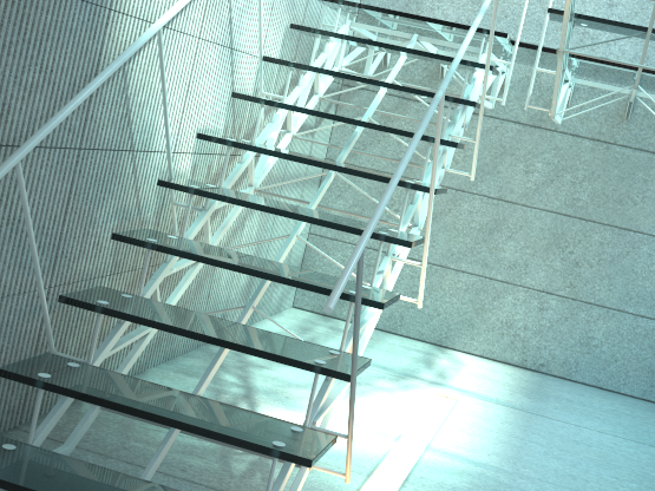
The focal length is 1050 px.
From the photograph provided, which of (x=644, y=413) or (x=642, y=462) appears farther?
(x=644, y=413)

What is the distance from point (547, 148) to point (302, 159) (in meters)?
2.16

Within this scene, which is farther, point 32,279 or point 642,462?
point 642,462

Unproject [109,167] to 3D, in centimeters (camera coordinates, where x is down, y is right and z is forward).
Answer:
(-24, -66, 321)

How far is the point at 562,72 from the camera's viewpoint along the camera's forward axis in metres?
4.27

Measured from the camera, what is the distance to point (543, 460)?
3824 mm

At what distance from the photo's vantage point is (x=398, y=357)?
500 centimetres

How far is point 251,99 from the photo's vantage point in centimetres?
371

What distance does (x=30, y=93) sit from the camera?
2.69 metres

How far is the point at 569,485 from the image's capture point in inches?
142

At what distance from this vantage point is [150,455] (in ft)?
10.1

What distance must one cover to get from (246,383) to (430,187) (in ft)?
4.27

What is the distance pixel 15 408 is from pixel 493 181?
2.93 meters

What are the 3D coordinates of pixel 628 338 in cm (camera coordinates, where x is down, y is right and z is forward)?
(46, 150, 518)

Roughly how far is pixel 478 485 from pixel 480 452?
0.36 metres

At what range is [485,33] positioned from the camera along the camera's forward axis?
4165mm

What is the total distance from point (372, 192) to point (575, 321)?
1230 mm

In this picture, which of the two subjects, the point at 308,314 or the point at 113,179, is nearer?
the point at 113,179

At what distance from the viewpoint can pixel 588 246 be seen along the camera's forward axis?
5200mm

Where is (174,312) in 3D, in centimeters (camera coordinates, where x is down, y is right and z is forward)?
(18, -42, 299)

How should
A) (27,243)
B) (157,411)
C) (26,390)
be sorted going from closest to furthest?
(157,411), (27,243), (26,390)

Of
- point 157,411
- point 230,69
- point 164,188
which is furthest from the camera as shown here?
point 230,69

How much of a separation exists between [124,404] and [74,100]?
2.54 feet
